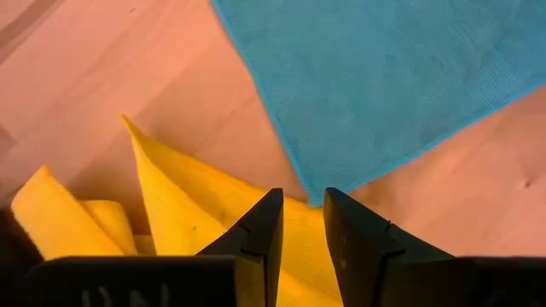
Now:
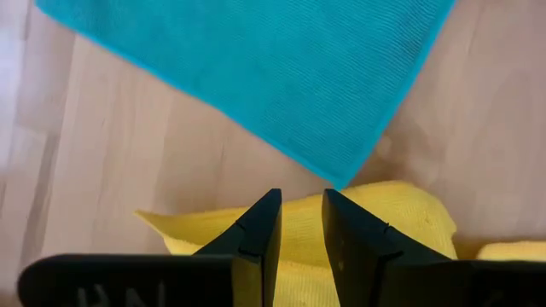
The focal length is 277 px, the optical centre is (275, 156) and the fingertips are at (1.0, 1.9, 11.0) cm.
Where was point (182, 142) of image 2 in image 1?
[200, 82]
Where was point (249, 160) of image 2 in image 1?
[250, 135]
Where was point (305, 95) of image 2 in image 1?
[330, 115]
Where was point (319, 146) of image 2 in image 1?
[316, 161]
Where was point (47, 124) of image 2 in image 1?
out of view
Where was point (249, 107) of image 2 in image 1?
[279, 92]
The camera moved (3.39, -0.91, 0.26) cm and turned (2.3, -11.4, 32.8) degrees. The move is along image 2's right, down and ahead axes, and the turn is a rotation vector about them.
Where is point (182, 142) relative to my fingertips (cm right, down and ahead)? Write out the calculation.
Match in image 1: (200, 82)
Lens distortion: small
Corrected for the turn = (200, 82) rotated by (-2.3, 11.4, -32.8) degrees = (231, 131)
Parallax in x = 231 - 182 = 49 px
Pixels from centre = 231 - 275 = -44 px
Depth = (focal length * move right - pixels from centre * move ahead) / parallax = (277 * 3.39 - (-44) * 0.26) / 49 = (939.03 - (-11.44)) / 49 = 950.47 / 49 = 19.4 cm
Right of the camera = (x - centre x) * depth / focal length = (182 - 275) * 19.4 / 277 = -6.5 cm
Down from the camera = (y - centre y) * depth / focal length = (142 - 156) * 19.4 / 277 = -1.0 cm
From the fingertips = (right, down, depth) - fingertips = (-6.5, -1.0, 19.4) - (1.0, 1.9, 11.0) = (-7.5, -2.9, 8.4) cm
Between the fingers? no
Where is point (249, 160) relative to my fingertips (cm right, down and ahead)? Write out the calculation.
Match in image 1: (250, 135)
Lens distortion: small
Corrected for the turn = (250, 135) rotated by (-2.3, 11.4, -32.8) degrees = (298, 147)
Parallax in x = 298 - 249 = 49 px
Pixels from centre = 298 - 275 = 23 px
Depth = (focal length * move right - pixels from centre * move ahead) / parallax = (277 * 3.39 - 23 * 0.26) / 49 = (939.03 - 5.98) / 49 = 933.05 / 49 = 19.0 cm
Right of the camera = (x - centre x) * depth / focal length = (249 - 275) * 19.0 / 277 = -1.8 cm
Down from the camera = (y - centre y) * depth / focal length = (160 - 156) * 19.0 / 277 = 0.3 cm
From the fingertips = (right, down, depth) - fingertips = (-1.8, 0.3, 19.0) - (1.0, 1.9, 11.0) = (-2.8, -1.6, 8.0) cm
Between the fingers? no
